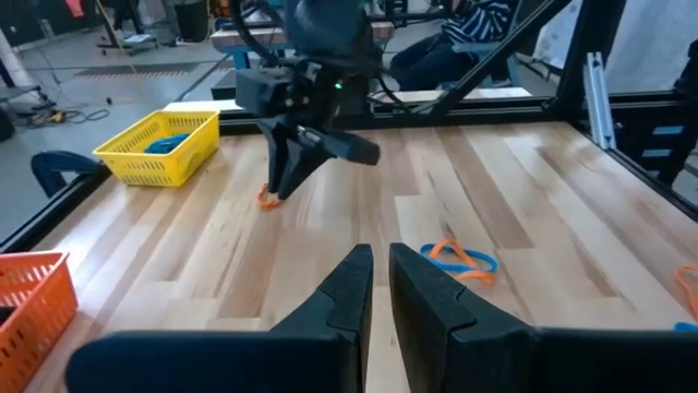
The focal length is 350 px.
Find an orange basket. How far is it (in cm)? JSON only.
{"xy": [37, 290], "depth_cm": 26.2}
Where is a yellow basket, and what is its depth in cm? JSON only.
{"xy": [139, 168], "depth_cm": 46.0}
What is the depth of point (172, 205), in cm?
44.4
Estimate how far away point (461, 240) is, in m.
0.368
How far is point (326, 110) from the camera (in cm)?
34.8
